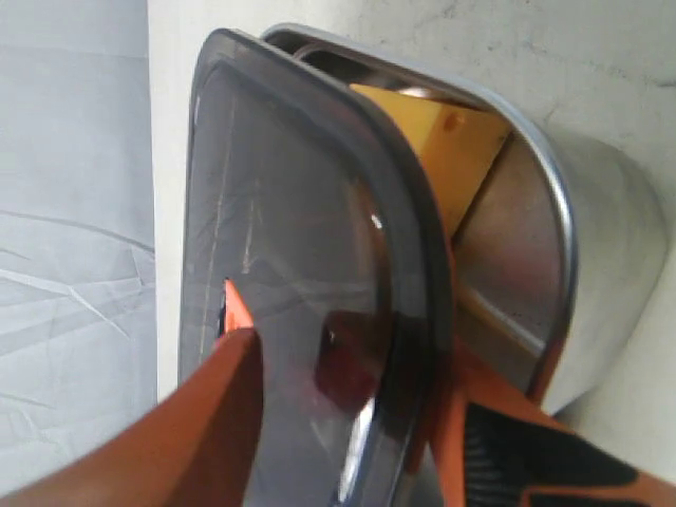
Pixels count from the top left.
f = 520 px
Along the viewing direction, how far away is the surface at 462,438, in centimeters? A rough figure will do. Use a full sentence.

Relative to the camera, the surface at 462,438 sits at a depth of 9 cm.

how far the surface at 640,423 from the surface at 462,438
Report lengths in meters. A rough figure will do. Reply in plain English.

Straight-line distance, the surface at 640,423 to the surface at 462,438: 0.09 m.

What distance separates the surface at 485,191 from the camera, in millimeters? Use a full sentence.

The surface at 485,191 is at a depth of 180 mm.

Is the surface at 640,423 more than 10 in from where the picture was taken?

no

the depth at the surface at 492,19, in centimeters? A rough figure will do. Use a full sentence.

The surface at 492,19 is at a depth of 18 cm.

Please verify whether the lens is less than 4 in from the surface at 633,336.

no

